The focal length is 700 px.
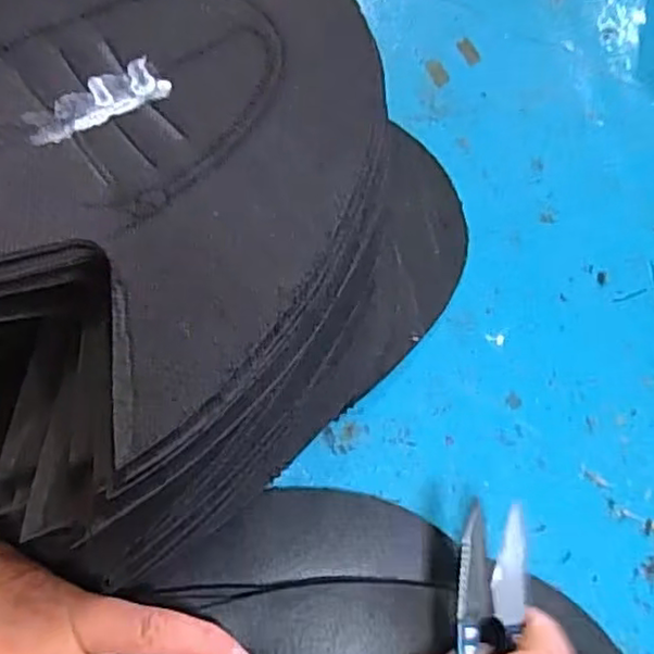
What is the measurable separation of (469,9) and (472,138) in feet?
0.233

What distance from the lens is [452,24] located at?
1.120ft

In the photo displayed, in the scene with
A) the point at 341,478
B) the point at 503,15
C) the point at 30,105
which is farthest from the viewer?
the point at 503,15

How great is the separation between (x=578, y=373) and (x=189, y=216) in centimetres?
18.2

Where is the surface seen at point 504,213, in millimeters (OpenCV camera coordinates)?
(79, -53, 319)

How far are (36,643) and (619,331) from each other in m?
0.250

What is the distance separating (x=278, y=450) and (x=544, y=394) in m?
0.117

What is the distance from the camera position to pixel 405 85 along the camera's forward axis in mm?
333

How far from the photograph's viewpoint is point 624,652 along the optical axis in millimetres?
278

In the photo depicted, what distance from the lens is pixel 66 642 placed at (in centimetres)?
22.1

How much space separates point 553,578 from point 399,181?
0.167 m

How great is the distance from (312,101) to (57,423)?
0.129m

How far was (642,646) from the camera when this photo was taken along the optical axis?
0.279m

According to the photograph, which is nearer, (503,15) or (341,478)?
(341,478)

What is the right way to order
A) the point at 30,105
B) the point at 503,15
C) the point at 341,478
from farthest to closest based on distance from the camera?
the point at 503,15, the point at 341,478, the point at 30,105

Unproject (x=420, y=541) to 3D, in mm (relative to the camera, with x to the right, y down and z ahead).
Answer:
(34, 77, 274)

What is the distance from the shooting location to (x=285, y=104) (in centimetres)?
22.9

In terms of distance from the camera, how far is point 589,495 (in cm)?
29.1

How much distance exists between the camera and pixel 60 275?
19.0 centimetres

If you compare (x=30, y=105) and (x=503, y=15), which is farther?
(x=503, y=15)

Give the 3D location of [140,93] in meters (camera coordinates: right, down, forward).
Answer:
(-0.062, -0.078, 0.222)

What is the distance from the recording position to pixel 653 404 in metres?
0.304
